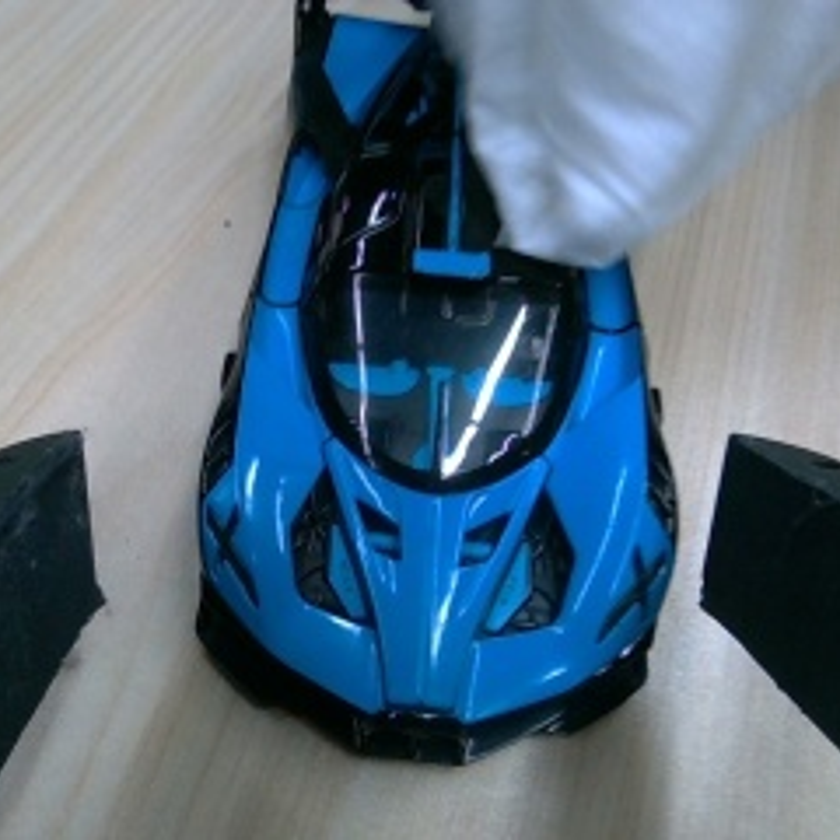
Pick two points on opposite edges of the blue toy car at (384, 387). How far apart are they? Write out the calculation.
Actual size ≈ 6.2 cm
Opposite edges: (233, 355), (664, 446)
Apparent size = √((664 - 233)² + (446 - 355)²) = 441 px
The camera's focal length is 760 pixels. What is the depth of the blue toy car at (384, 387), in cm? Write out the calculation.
Distance = focal length · actual size / apparent size = 760 · 6.2 / 441 = 10.7 cm
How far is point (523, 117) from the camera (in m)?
0.110
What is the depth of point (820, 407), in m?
0.140
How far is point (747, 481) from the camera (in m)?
0.088
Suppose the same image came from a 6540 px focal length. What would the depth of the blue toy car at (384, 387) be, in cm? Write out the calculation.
Distance = focal length · actual size / apparent size = 6540 · 6.2 / 441 = 91.9 cm
